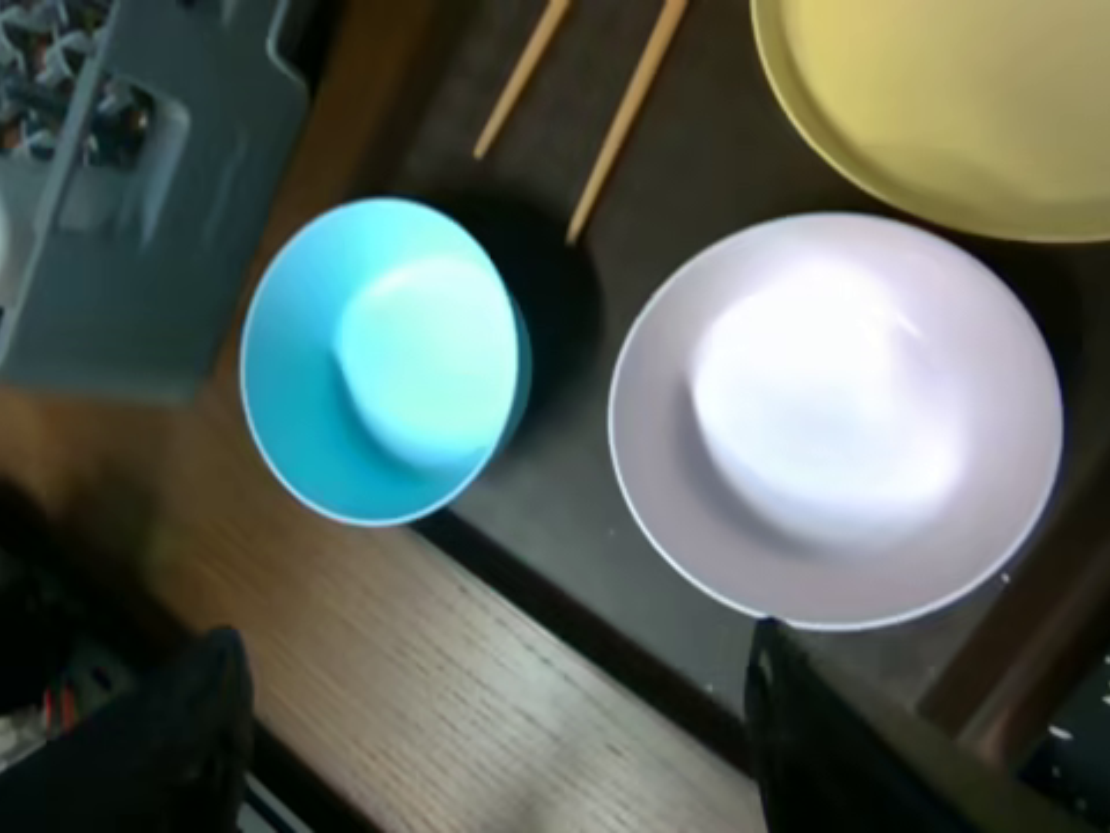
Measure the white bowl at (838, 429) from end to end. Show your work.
True size: about 11.9 cm
Opposite edges: (835, 216), (835, 628)
Apparent size = 628 - 216 = 412 px
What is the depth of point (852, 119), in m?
0.252
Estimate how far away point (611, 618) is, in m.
0.286
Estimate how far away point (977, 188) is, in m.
0.236
